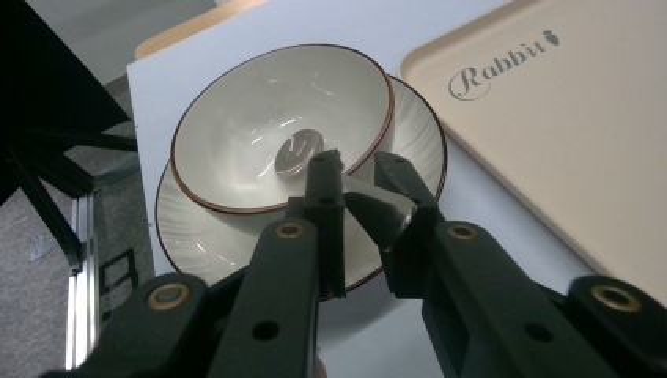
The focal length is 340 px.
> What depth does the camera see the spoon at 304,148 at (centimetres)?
20.6 cm
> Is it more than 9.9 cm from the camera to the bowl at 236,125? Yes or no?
Yes
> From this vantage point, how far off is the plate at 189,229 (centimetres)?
20.7 cm
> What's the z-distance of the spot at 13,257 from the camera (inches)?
47.9 in
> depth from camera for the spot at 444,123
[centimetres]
23.4 cm
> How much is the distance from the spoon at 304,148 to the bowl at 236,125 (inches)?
1.7 in
